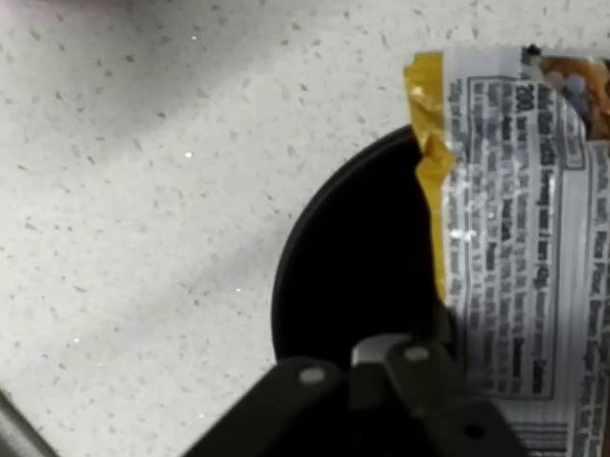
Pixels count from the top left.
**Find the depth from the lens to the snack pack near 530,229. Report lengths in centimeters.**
13.3 centimetres

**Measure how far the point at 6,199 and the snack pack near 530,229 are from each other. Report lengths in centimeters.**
20.1 centimetres

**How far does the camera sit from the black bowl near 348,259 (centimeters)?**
18.3 centimetres

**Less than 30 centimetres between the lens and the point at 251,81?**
yes

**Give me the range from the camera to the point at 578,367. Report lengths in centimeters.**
13.9 centimetres

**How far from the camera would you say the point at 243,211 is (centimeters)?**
25.0 centimetres

